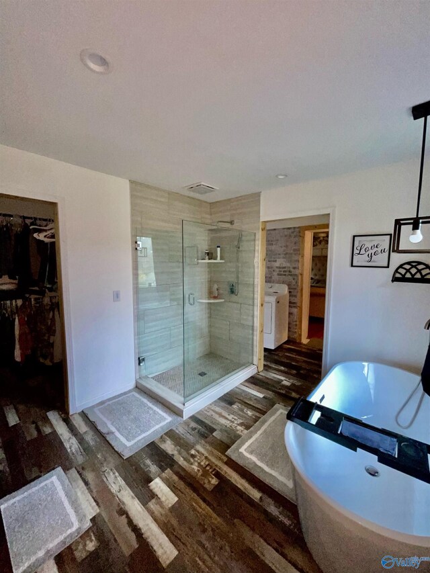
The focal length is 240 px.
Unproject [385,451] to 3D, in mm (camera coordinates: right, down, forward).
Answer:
(967, 930, 1335)

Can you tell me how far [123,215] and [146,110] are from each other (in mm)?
1467

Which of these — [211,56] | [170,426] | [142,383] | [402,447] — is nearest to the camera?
[211,56]

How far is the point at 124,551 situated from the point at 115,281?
2.17m

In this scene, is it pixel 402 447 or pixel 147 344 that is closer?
pixel 402 447

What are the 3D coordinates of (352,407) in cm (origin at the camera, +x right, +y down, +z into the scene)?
(133, 117, 228)

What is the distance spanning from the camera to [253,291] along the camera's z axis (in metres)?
3.40

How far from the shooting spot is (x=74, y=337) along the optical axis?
2434mm

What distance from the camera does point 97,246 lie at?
8.32 feet

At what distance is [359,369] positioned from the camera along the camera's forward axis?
2340mm

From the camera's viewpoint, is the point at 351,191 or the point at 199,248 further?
the point at 199,248

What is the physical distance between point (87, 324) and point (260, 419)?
207 centimetres

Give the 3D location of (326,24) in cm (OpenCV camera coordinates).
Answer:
(42, -100, 90)

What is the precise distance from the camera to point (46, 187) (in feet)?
7.09

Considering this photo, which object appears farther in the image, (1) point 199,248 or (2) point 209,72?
(1) point 199,248

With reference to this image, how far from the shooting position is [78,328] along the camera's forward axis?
8.06 feet

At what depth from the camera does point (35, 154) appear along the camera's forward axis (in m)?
2.07

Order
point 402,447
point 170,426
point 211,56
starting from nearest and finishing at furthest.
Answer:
point 211,56 → point 402,447 → point 170,426

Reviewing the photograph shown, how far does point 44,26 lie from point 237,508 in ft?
8.75

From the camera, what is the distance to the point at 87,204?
96.2 inches

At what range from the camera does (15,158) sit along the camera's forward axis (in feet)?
6.47

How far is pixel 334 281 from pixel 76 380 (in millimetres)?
2986

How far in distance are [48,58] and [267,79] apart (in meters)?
1.02
